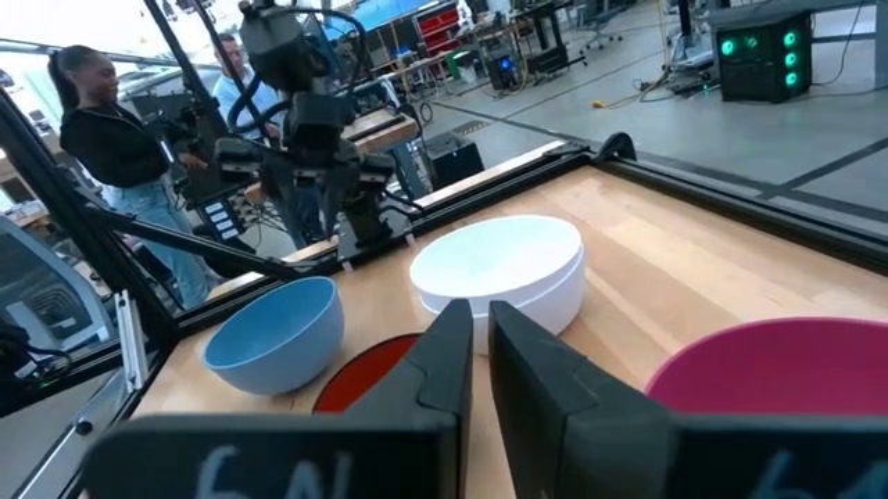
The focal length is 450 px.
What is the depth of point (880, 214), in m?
1.771
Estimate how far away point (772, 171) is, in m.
2.348
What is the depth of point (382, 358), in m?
0.360
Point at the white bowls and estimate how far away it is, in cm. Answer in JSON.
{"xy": [500, 270], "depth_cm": 47.5}
